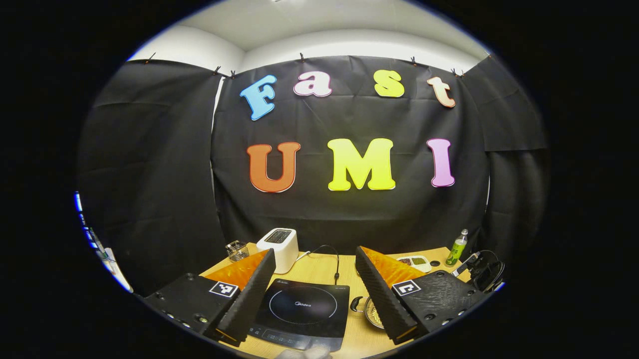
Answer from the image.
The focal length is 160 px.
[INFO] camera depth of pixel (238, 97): 0.806m
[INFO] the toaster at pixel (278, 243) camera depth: 0.543m
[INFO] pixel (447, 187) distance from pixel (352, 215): 0.541m
